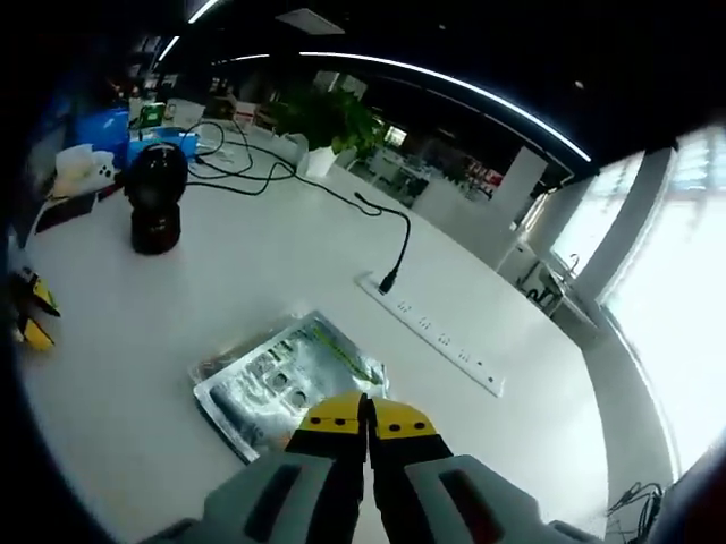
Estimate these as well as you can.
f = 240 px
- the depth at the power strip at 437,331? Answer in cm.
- 36.7 cm
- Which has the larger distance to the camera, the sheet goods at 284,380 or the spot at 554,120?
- the spot at 554,120
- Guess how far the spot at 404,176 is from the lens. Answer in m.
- 3.912 m
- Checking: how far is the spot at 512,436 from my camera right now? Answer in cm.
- 24.3 cm
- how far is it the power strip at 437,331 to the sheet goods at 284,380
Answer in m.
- 0.255 m
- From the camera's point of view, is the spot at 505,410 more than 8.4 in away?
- yep
